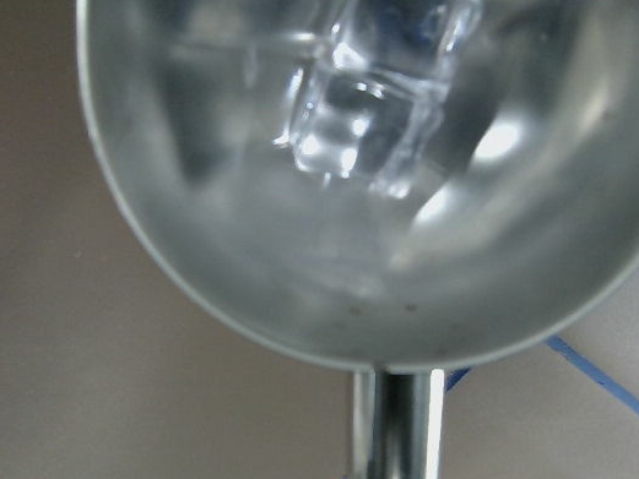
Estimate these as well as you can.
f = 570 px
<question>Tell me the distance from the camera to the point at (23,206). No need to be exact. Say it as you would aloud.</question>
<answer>Thirty centimetres</answer>
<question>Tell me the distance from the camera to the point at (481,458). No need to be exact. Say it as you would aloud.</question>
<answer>Forty-five centimetres</answer>
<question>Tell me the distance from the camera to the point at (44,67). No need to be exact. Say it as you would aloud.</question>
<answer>Twenty-seven centimetres</answer>
